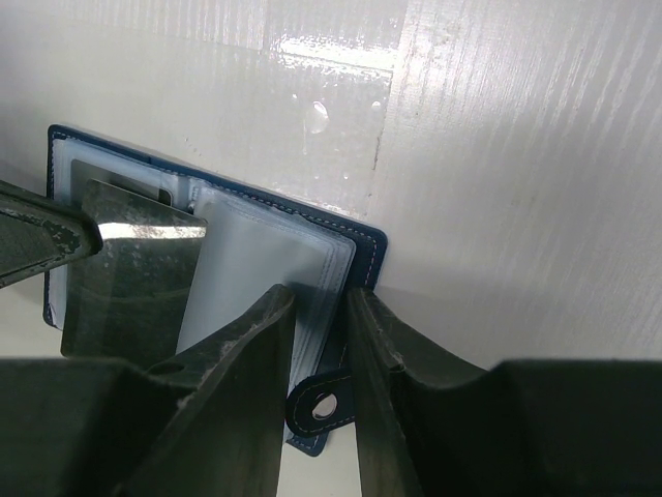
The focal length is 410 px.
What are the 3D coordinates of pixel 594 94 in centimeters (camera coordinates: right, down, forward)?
(7.7, -4.4, 11.7)

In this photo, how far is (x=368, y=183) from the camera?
144 millimetres

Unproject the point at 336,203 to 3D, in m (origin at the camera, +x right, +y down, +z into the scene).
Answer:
(0.003, -0.015, 0.150)

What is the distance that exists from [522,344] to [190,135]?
14.8 centimetres

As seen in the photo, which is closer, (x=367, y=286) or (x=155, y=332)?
(x=367, y=286)

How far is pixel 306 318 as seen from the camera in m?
0.154

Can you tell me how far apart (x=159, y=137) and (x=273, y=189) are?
55 mm

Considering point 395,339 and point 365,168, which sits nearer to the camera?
point 395,339

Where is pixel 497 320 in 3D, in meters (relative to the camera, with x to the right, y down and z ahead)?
(0.059, 0.026, 0.142)

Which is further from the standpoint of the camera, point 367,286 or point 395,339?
point 367,286

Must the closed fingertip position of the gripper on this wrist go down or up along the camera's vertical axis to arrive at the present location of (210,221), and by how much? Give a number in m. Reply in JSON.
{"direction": "up", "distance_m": 0.028}

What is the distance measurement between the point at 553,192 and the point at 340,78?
0.079 metres

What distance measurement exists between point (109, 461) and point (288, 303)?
0.096 meters

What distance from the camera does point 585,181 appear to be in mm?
123

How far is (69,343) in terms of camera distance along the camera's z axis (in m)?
0.194

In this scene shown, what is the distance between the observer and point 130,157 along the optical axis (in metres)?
0.172

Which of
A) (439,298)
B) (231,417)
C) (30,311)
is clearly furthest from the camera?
(30,311)

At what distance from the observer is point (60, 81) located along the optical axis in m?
0.177

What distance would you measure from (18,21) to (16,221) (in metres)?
0.090

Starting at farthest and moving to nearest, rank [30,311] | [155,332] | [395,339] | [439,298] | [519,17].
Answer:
1. [30,311]
2. [155,332]
3. [439,298]
4. [519,17]
5. [395,339]

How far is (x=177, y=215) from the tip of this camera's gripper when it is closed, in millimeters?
66

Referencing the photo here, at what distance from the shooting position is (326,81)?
14.1cm

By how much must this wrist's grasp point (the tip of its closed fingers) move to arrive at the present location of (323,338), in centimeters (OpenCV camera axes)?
(0.1, 1.6, 0.5)

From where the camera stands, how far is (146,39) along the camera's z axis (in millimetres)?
159

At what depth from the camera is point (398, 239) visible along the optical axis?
0.479 feet

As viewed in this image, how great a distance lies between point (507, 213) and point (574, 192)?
0.020 m

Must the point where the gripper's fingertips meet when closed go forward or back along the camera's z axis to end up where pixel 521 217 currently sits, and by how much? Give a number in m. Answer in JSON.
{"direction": "back", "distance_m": 0.018}
